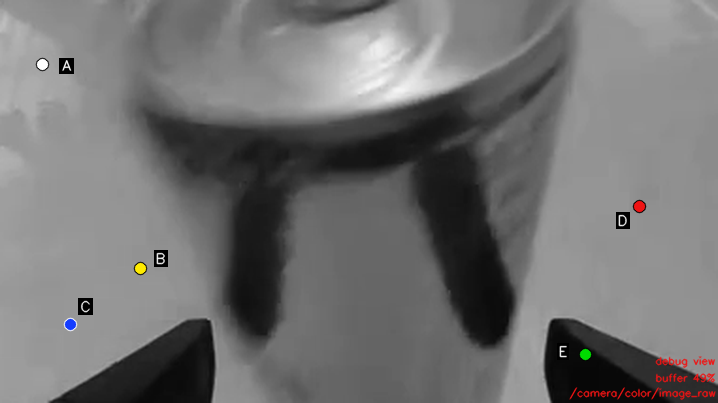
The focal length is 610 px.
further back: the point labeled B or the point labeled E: The point labeled B.
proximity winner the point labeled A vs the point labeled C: The point labeled C.
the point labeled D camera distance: 23.3 centimeters.
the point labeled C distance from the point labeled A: 19.1 centimeters.
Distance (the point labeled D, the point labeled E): 15.7 centimeters.
